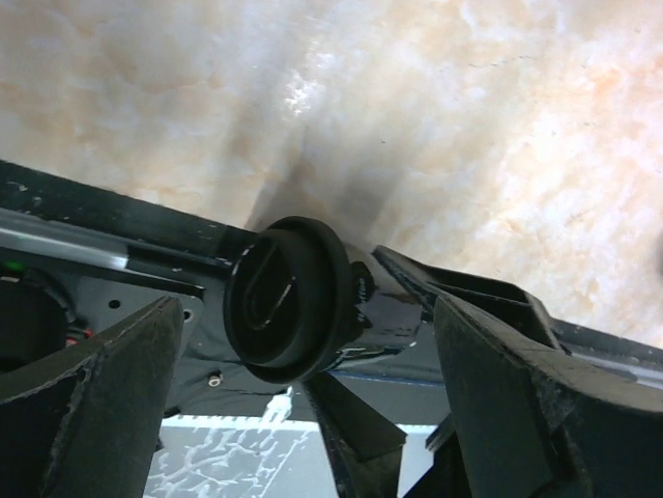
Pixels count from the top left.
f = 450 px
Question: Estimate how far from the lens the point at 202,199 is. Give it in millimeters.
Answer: 237 mm.

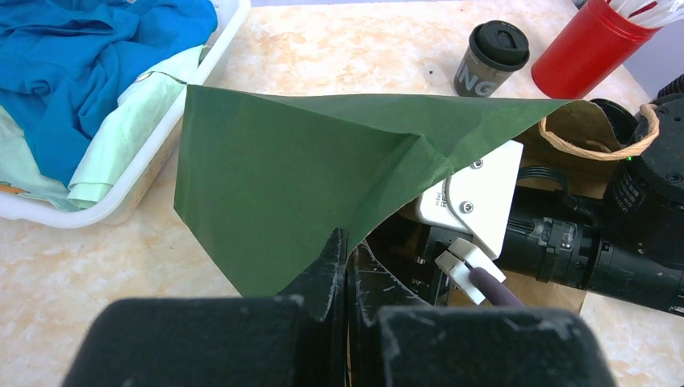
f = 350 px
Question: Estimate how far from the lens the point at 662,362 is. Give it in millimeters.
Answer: 426 mm.

